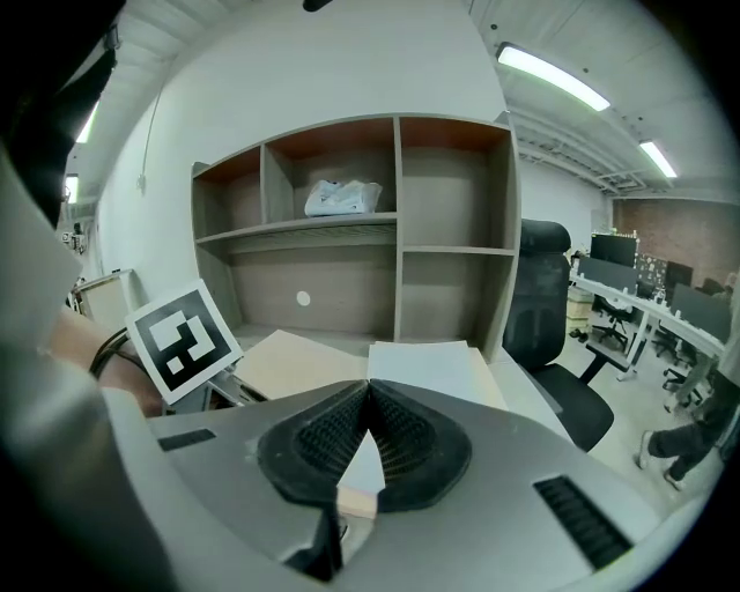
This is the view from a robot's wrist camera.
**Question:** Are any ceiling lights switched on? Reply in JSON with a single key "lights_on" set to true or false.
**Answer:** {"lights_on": true}

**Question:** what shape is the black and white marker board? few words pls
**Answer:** Square

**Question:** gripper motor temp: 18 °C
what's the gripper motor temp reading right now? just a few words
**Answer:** 18 °C

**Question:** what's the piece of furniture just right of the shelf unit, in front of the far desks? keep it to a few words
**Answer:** A black office chair

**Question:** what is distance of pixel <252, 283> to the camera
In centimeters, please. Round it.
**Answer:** 57 cm

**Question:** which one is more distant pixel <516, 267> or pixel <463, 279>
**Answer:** pixel <463, 279>

